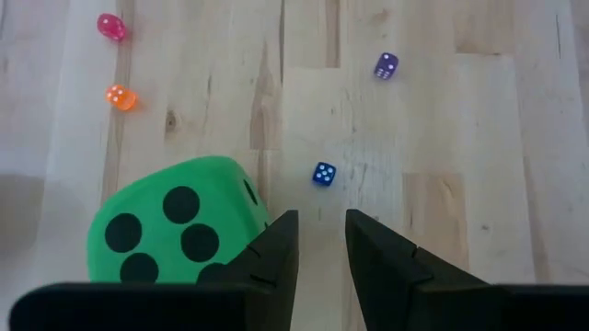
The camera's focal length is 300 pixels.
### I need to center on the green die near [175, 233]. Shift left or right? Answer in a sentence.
Relative to the gripper, the green die near [175, 233] is on the left.

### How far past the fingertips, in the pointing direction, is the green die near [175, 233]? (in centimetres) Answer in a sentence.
Counting only the direction the gripper points, the green die near [175, 233] is ahead of the jaw tips by 1.8 cm.

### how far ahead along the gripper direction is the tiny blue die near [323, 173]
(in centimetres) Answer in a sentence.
The gripper's remaining advance to be level with the tiny blue die near [323, 173] is 9.6 cm.

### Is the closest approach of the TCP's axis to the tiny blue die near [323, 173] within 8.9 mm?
no

